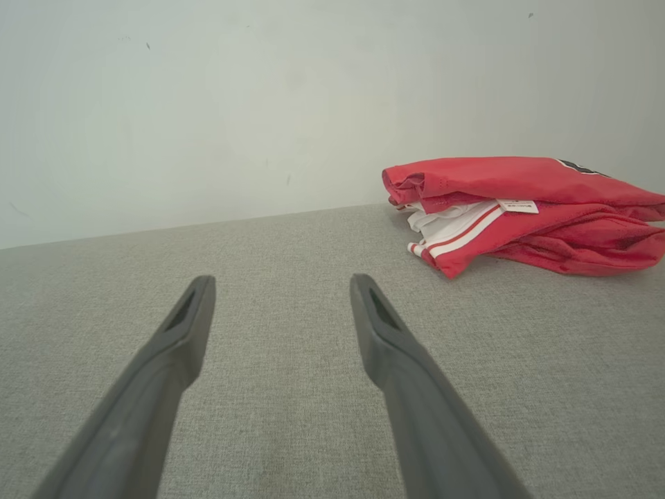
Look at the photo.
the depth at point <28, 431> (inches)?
It's about 7.1 inches away.

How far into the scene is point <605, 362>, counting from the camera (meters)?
About 0.208 meters.

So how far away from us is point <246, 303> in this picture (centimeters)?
The depth is 26.4 centimeters.

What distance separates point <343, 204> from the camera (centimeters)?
Looks like 60.6 centimeters.

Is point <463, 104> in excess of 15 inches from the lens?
yes

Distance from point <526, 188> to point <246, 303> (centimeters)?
Roughly 23.5 centimeters.

